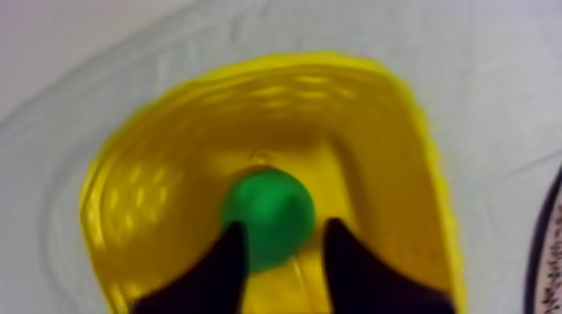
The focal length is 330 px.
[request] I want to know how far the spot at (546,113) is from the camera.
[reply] Approx. 22.5 cm
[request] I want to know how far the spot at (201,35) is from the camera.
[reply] Approx. 28.5 cm
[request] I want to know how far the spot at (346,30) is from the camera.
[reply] Approx. 26.4 cm
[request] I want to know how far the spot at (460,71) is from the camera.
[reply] Approx. 24.3 cm
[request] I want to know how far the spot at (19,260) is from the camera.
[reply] Approx. 31.5 cm
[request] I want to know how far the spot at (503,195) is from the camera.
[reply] Approx. 23.2 cm
